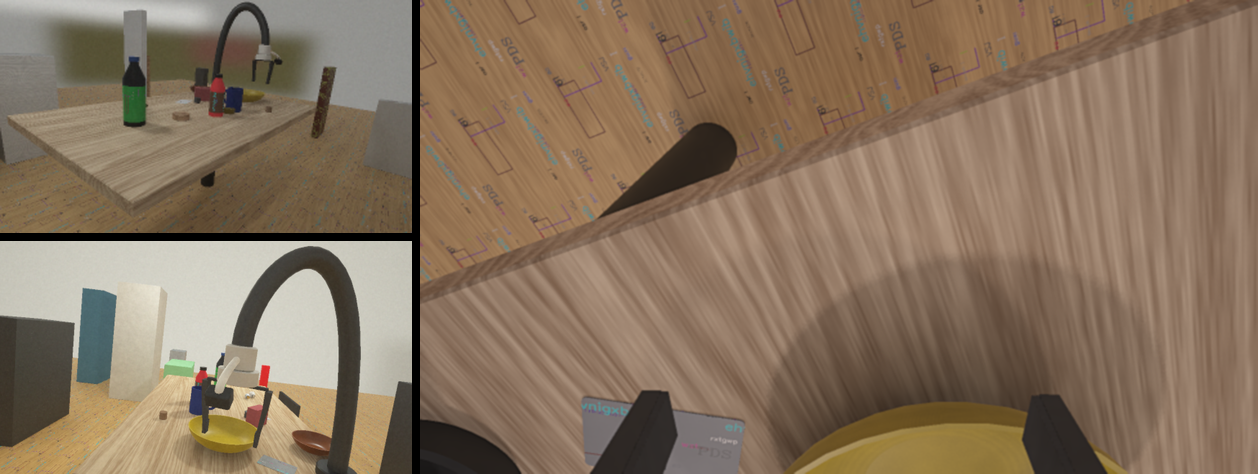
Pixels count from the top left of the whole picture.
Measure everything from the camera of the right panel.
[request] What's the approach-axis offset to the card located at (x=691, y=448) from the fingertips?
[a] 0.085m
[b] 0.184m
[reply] a
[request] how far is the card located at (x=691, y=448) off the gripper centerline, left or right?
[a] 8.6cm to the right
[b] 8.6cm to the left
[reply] b
